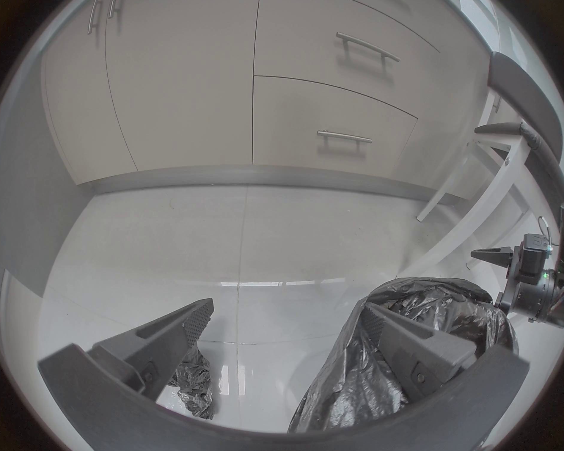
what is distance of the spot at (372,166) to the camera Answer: Looks like 42.6 cm.
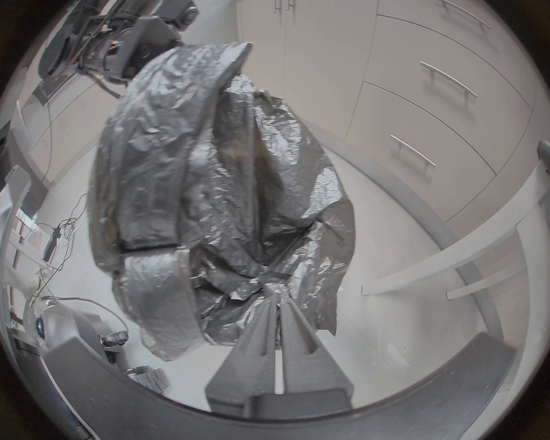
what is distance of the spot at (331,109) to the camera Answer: Looks like 45.3 cm.
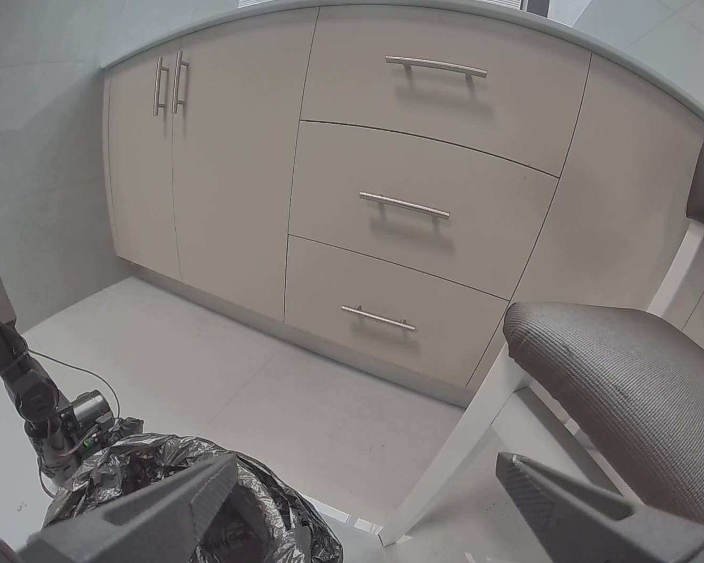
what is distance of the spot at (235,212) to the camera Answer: Looks like 59.7 cm.
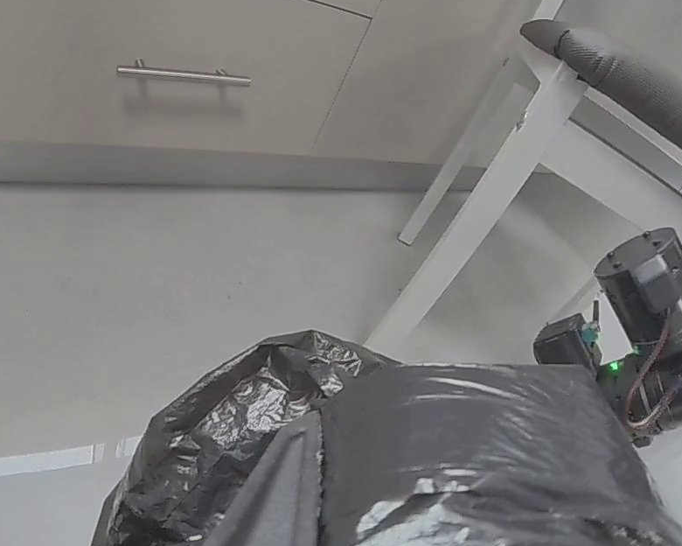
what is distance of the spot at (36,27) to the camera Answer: Looks like 33.5 cm.
